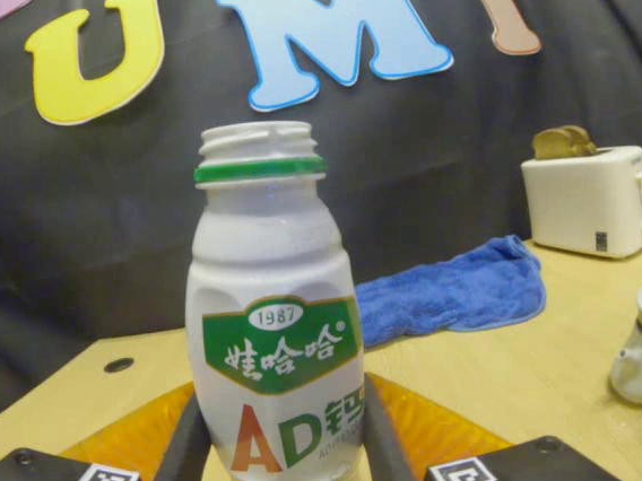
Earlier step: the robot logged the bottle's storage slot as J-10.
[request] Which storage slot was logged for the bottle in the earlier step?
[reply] The bottle's storage slot was logged as J-10.
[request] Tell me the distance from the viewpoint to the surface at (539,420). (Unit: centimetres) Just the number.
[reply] 22.6
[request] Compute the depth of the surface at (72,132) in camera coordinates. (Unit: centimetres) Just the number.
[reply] 56.6
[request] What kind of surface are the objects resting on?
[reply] They are resting on a light wood-coloured tabletop.
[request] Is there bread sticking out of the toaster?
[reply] Yes, there is bread sticking out of the top of the toaster.
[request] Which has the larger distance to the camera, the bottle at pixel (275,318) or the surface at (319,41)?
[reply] surface at (319,41)
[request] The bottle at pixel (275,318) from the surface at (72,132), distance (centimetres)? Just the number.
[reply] 72.3
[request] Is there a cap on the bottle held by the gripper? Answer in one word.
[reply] No
